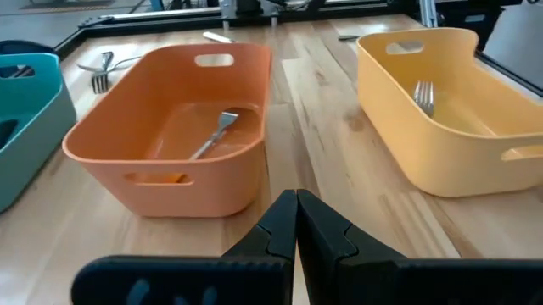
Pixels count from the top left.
Please tell me the depth of the red bin located at [170, 127] as seen from the camera.
[A] 66 centimeters
[B] 16 centimeters
[C] 33 centimeters
-> [C] 33 centimeters
I need to know: is the orange-handled fork located at [215, 135] over 20 centimeters from the camera?
[A] Yes
[B] No
-> [A] Yes
What depth would a depth sensor at the camera report for pixel [303, 246]?
[A] 5 centimeters
[B] 9 centimeters
[C] 15 centimeters
[D] 3 centimeters
-> [B] 9 centimeters
Pixel [193, 51] — depth?
[A] 32 centimeters
[B] 55 centimeters
[C] 10 centimeters
[D] 18 centimeters
-> [A] 32 centimeters
Is pixel [469, 122] at a shallower depth than pixel [175, 222]?
[A] Yes
[B] No
-> [B] No
which is nearer, pixel [525, 241] or pixel [309, 75]
[A] pixel [525, 241]
[B] pixel [309, 75]
-> [A] pixel [525, 241]
What's the depth of pixel [517, 166] in this frame?
[A] 92 centimeters
[B] 44 centimeters
[C] 193 centimeters
[D] 21 centimeters
-> [D] 21 centimeters
